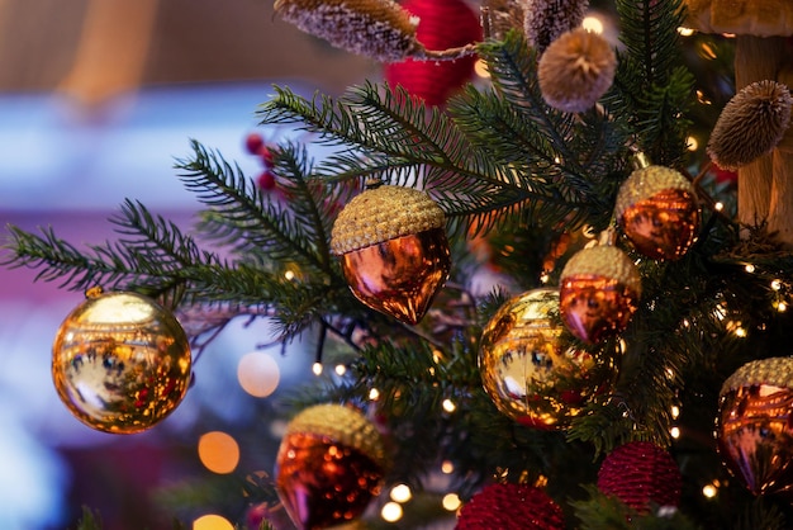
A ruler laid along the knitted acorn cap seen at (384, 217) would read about 6 centimeters.
